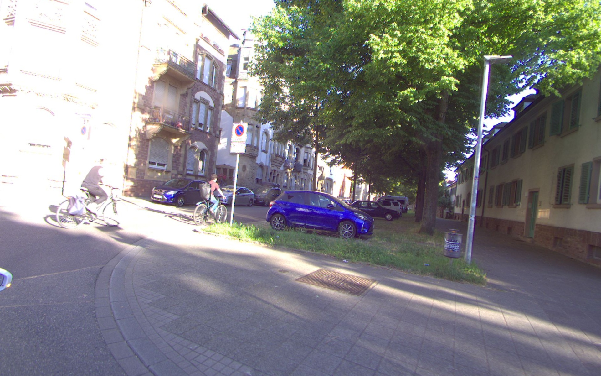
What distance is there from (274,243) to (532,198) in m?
14.3

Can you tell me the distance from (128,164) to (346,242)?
613 inches

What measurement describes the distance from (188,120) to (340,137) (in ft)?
41.1

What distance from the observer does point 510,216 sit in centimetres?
1802

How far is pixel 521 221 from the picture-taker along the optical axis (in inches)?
636

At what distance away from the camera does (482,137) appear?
22.9 feet

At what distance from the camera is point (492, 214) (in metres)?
22.1

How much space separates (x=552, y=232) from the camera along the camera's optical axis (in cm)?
1247

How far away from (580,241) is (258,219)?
41.1ft

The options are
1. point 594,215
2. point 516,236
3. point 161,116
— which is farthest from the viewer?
point 161,116

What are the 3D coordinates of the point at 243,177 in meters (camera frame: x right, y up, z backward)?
(-5.95, 1.88, -31.37)

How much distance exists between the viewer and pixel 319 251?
7.68m

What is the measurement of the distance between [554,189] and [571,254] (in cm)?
319

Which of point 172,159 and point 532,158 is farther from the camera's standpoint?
point 172,159

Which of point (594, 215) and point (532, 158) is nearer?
point (594, 215)

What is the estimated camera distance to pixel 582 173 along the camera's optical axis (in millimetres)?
10713

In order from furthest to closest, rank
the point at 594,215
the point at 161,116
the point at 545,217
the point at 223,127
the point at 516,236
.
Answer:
1. the point at 223,127
2. the point at 161,116
3. the point at 516,236
4. the point at 545,217
5. the point at 594,215

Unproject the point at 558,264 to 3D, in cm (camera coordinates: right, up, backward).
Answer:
(767, -195, -921)

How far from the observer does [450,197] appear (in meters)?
69.4

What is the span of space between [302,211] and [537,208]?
39.5 feet

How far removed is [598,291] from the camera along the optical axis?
6.21 meters

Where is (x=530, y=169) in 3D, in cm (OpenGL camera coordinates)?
(1160, 134, -1568)

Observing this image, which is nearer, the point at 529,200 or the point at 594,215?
the point at 594,215
